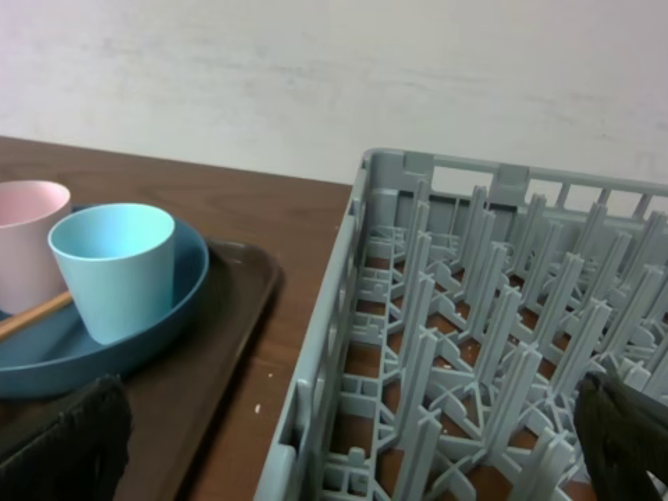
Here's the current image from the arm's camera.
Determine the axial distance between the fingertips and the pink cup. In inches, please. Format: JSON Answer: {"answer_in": 7.9}
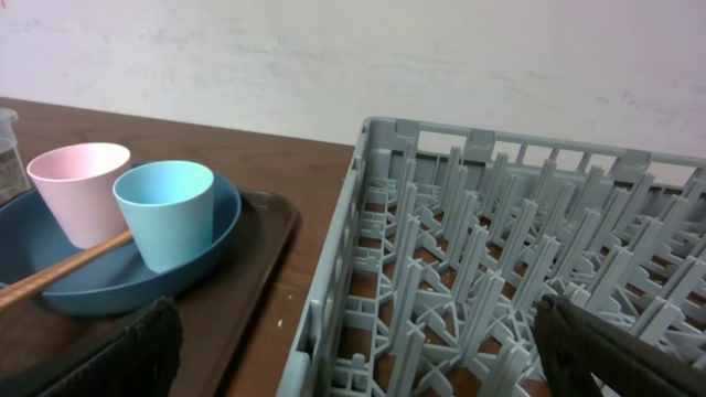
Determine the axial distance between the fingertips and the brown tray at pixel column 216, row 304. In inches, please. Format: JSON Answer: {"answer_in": 6.5}
